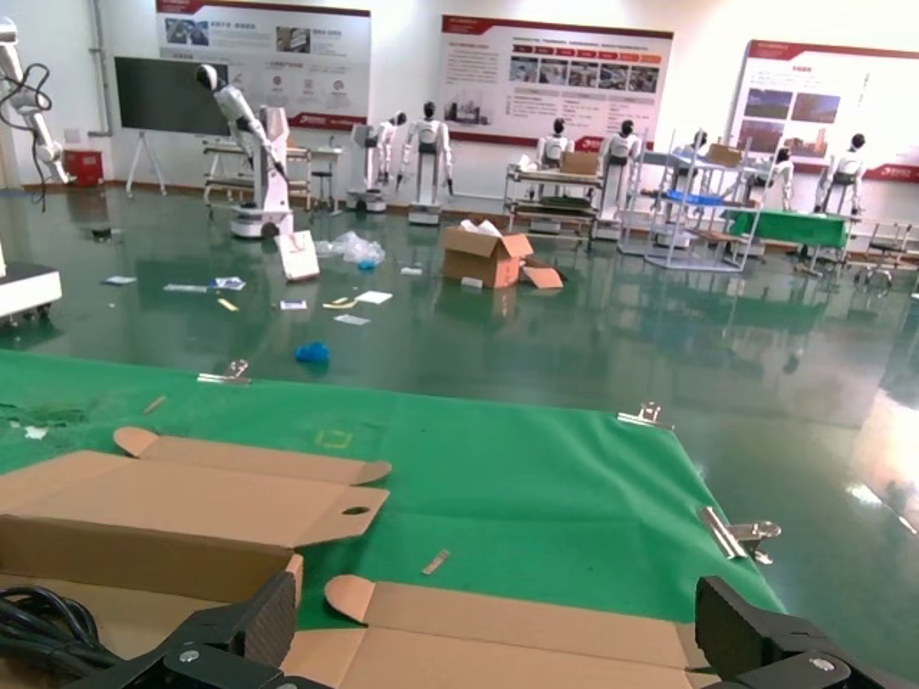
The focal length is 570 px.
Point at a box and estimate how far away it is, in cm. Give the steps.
Pixel: (483, 257)
Edges: (445, 254), (520, 262)
Size in the image = √((520 − 445)² + (262 − 254)²) = 75 px
Actual size ≈ 61.9 cm
Distance = focal length × actual size / size in the image = 570 × 61.9 / 75 = 470.4 cm
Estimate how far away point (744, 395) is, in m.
2.933
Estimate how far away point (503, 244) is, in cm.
428.1
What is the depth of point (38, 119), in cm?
266.2
